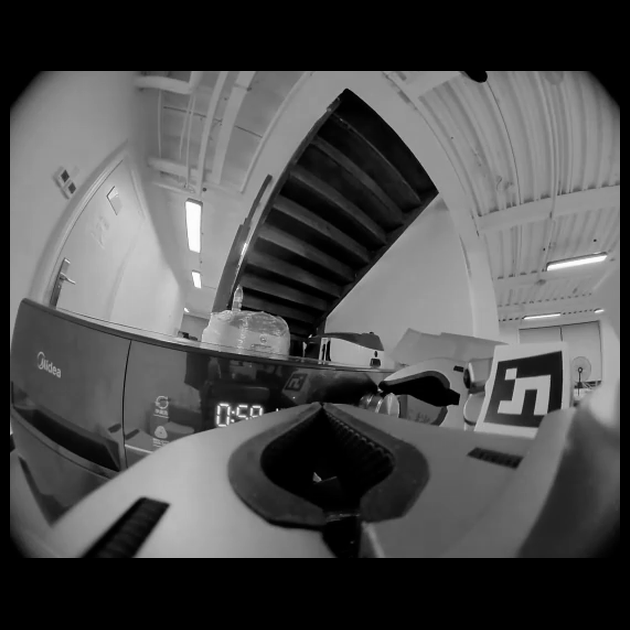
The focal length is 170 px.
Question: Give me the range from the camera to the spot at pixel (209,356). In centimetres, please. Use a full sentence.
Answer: The estimated depth of the spot at pixel (209,356) from the camera is 11.8 cm.

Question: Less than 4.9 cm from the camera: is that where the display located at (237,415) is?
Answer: no

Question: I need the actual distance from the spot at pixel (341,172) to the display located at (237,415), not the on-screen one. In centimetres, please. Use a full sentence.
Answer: The actual distance between the spot at pixel (341,172) and the display located at (237,415) is close to 156.8 cm.

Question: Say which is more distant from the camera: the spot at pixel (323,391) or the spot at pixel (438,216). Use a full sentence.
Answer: Measured from the camera, the farther of the spot at pixel (323,391) and the spot at pixel (438,216) is the spot at pixel (438,216).

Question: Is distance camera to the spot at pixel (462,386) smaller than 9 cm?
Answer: no

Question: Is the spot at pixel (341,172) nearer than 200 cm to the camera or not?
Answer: yes

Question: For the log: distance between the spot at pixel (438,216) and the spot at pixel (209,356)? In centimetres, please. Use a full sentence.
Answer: The distance from the spot at pixel (438,216) to the spot at pixel (209,356) is 201.0 cm.

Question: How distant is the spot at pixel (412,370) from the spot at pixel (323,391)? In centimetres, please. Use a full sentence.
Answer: The distance from the spot at pixel (323,391) to the spot at pixel (412,370) is 11.3 cm.

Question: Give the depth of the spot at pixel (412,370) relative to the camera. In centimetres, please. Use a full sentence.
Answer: The spot at pixel (412,370) appears at a camera distance of 18.2 cm.

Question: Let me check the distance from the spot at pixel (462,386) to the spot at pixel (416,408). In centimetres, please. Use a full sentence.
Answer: Going straight from the spot at pixel (462,386) to the spot at pixel (416,408) covers 67.1 cm.

